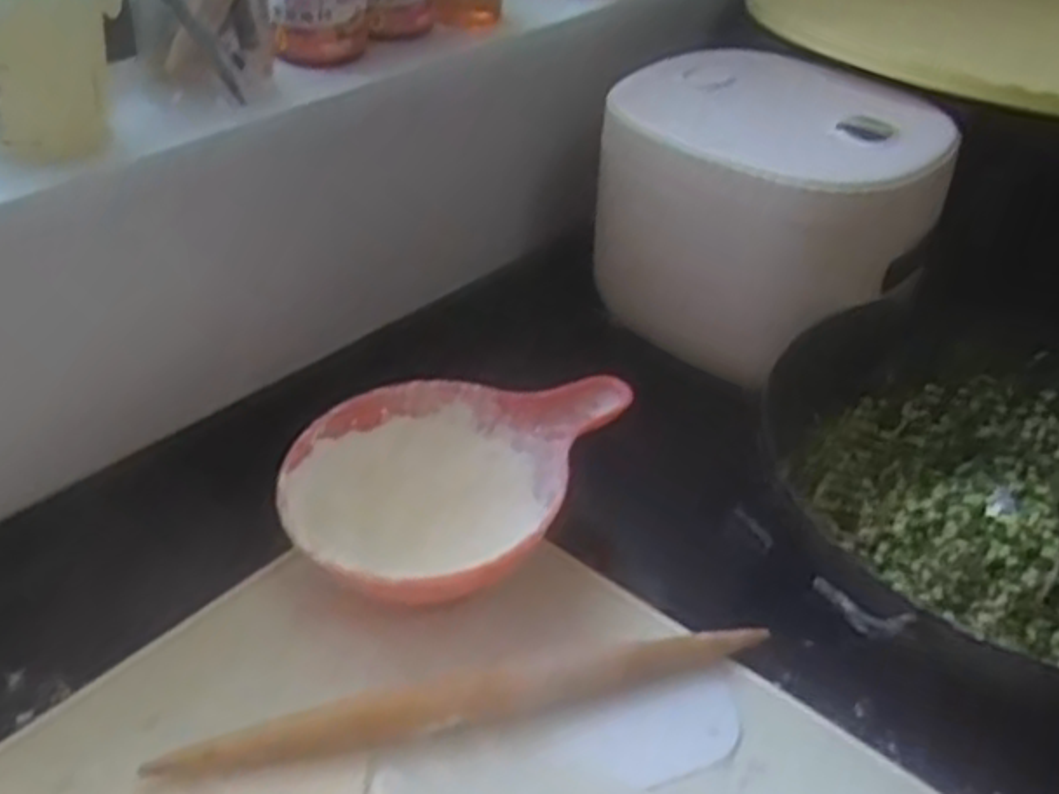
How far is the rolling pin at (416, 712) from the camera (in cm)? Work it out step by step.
Edges: (142, 764), (762, 641)
Physical size ≈ 33.3 cm
Size in the image = √((762 − 142)² + (764 − 641)²) = 632 px
Focal length ≈ 1120 px
Depth = focal length × physical size / size in the image = 1120 × 33.3 / 632 = 59.0 cm
